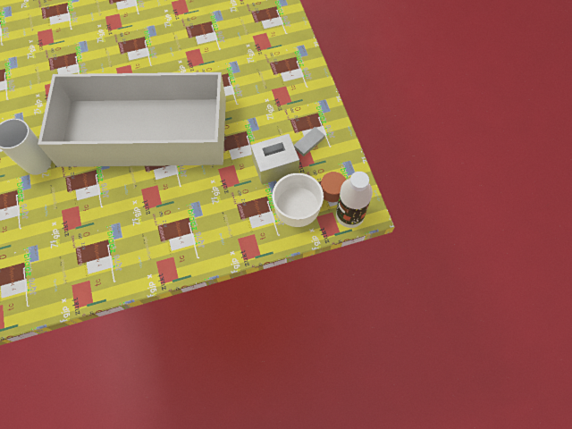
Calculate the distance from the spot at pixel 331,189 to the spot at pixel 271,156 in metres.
0.13
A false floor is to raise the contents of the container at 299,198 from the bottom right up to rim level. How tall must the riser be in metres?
0.04
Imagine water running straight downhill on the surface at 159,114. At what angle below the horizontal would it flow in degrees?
0
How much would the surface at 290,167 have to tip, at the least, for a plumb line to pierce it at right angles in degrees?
89
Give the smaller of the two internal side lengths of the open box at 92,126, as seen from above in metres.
0.15
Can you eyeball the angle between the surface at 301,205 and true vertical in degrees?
90
